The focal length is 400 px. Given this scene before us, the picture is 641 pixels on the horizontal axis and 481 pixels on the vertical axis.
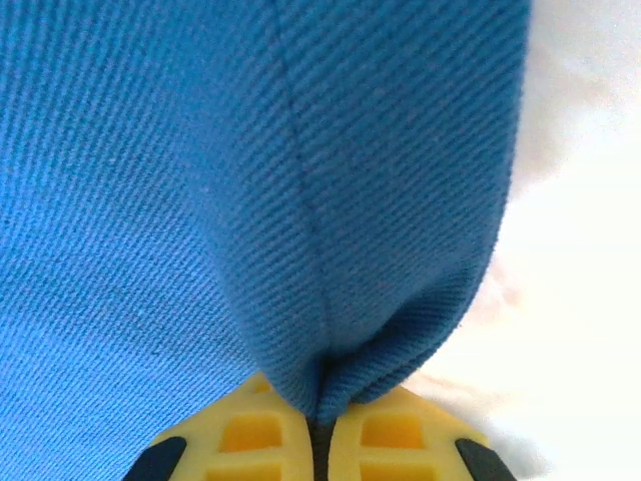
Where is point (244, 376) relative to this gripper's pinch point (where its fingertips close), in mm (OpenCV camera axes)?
(-19, -3, 2)

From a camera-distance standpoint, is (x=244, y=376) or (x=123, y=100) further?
(x=244, y=376)

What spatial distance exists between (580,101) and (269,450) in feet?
0.244

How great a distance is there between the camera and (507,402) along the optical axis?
0.103 metres

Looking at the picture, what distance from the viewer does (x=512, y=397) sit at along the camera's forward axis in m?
0.102

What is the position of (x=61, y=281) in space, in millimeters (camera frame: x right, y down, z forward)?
(-55, 8, 83)

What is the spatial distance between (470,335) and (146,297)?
0.241 feet

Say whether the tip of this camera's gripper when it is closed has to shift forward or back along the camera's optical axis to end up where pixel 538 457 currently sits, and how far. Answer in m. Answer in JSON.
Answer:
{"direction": "forward", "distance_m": 0.023}

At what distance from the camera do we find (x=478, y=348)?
0.305ft

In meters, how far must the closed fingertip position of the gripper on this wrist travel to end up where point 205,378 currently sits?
0.029

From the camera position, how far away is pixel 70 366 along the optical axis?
9.7 cm

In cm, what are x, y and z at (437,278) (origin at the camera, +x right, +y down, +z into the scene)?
(2.1, 0.6, 7.1)

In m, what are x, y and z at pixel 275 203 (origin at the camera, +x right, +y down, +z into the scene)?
(-0.007, -0.006, 0.058)

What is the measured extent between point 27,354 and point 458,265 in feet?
0.331

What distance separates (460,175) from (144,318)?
0.239 feet

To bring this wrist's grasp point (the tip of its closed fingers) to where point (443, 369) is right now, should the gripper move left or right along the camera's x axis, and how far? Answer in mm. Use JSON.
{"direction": "right", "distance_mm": 30}

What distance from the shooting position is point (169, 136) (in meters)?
0.066

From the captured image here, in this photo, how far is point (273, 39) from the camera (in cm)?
4.9

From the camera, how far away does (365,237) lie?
62mm

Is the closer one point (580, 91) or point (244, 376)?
point (580, 91)

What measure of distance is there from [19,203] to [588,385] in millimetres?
134

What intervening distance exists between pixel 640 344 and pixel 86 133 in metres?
0.125

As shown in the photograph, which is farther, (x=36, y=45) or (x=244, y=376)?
(x=244, y=376)

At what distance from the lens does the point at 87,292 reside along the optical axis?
8.5 centimetres

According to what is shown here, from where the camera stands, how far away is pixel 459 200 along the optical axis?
2.48 inches
